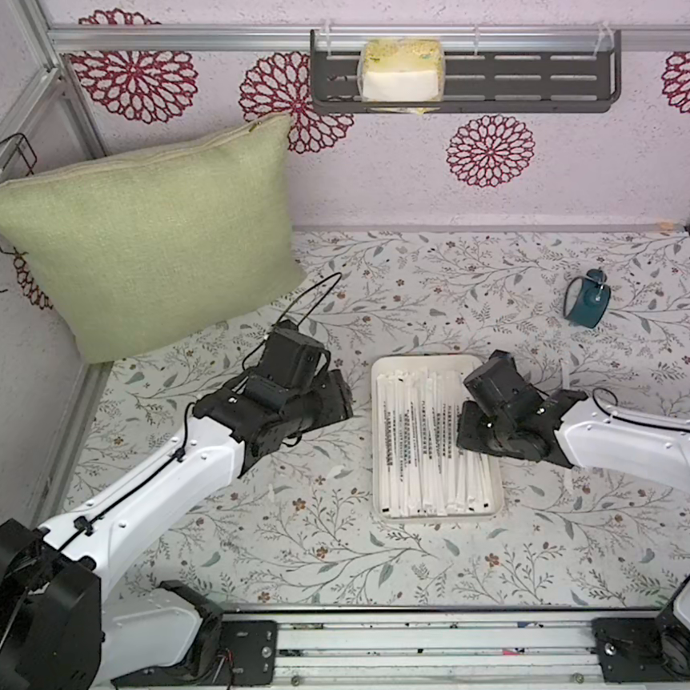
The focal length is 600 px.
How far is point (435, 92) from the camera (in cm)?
91.3
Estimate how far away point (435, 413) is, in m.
0.962
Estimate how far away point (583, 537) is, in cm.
85.3
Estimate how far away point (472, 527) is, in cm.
85.9
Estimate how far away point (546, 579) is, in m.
0.815
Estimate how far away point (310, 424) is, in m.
0.744
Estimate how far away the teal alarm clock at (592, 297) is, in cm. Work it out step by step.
Physical size ≈ 10.3 cm
Edge pixels: (584, 325), (601, 269)
Size in the image = √((601 − 584)² + (325 − 269)²) = 59 px
Depth = focal length × physical size ÷ size in the image = 600 × 10.3 ÷ 59 = 104.7 cm
